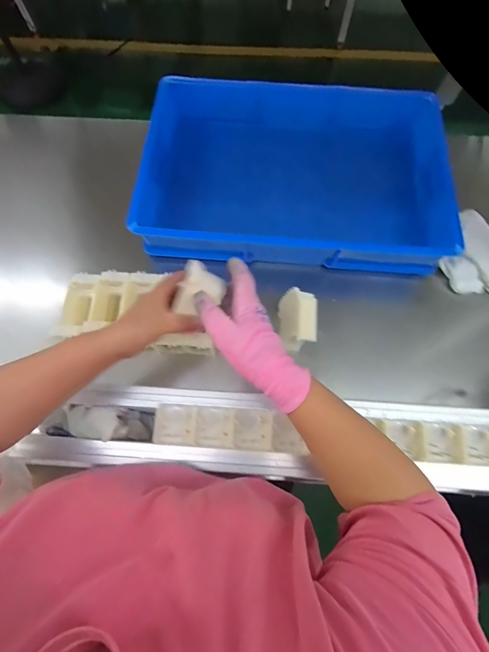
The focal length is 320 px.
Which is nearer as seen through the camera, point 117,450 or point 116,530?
point 116,530

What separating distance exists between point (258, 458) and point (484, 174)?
1.104m

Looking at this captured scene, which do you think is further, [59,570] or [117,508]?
[117,508]

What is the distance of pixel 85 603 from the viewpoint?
19.7 cm

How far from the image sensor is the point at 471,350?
802 millimetres

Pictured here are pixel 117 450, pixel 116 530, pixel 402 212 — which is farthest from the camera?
pixel 402 212

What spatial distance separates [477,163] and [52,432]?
1292mm

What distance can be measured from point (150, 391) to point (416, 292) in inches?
23.64

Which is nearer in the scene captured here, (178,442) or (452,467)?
(178,442)

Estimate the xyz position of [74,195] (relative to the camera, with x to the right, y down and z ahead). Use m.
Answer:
(-0.735, -0.561, 1.360)

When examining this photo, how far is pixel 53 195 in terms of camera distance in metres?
1.319

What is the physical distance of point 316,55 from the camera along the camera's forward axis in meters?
2.176

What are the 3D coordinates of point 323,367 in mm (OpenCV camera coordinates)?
(244, 130, 981)

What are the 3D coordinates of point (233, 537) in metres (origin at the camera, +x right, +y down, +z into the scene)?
(-0.008, 0.162, 0.241)

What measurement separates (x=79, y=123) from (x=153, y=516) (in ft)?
4.336

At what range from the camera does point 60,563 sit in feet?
0.718

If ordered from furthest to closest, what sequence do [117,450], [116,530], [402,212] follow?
[402,212]
[117,450]
[116,530]

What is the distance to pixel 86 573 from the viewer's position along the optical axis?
0.216 meters

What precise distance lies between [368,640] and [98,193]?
1618 millimetres

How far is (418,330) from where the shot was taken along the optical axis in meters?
0.828

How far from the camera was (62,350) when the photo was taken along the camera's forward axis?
34.0 centimetres

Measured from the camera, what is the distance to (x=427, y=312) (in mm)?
753

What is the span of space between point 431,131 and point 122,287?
0.711 meters
